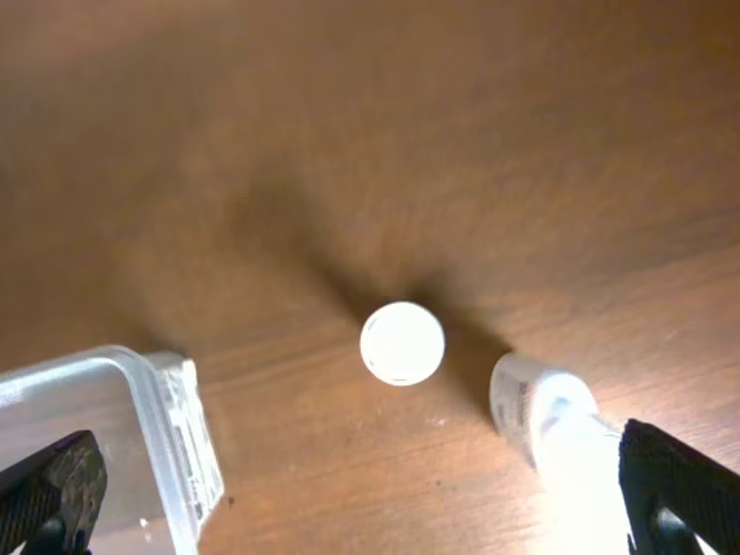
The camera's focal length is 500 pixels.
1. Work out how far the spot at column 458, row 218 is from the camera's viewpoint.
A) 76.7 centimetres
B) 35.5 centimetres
B
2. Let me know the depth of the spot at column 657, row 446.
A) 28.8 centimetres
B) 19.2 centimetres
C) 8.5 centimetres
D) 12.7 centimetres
C
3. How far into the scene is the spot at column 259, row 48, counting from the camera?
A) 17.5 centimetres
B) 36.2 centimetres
B
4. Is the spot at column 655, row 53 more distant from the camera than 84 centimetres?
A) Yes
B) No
B
